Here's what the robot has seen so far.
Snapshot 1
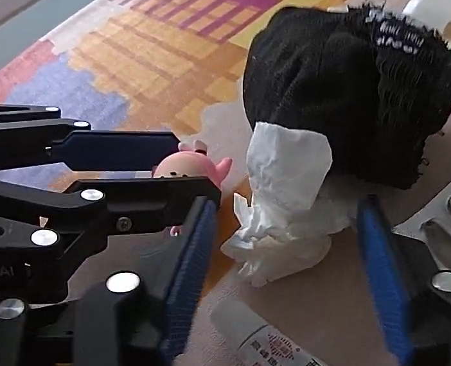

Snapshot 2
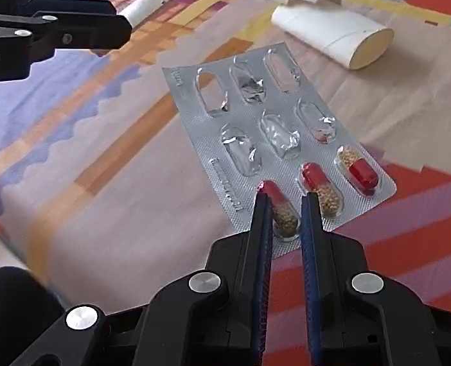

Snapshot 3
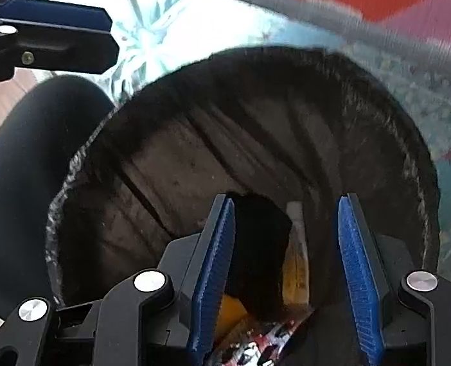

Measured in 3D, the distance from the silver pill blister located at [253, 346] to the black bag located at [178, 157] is 14.8cm.
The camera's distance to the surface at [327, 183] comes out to 27.3cm.
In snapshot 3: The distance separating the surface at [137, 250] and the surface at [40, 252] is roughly 8.4cm.
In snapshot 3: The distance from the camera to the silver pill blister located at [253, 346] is 25.9cm.
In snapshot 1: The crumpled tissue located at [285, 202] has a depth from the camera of 11.5cm.
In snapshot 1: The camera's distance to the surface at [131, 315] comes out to 7.6cm.
